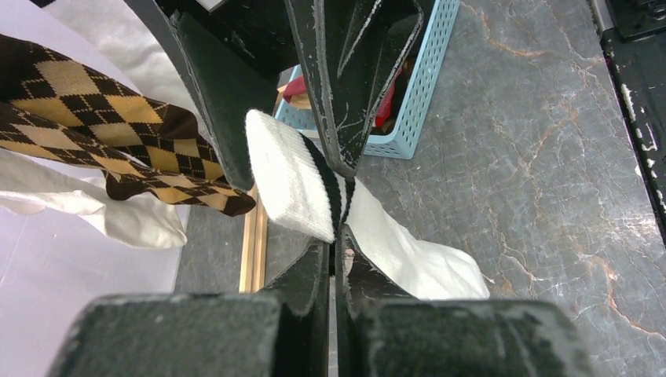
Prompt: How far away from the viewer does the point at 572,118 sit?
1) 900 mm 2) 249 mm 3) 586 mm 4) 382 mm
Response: 4) 382 mm

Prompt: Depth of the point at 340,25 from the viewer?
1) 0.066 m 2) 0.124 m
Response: 2) 0.124 m

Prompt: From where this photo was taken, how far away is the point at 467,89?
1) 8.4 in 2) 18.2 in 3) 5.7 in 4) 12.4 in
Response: 2) 18.2 in

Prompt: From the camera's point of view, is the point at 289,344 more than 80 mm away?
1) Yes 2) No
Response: 2) No

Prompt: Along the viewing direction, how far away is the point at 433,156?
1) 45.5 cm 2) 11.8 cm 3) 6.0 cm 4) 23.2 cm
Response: 1) 45.5 cm

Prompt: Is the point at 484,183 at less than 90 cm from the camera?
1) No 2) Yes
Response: 2) Yes

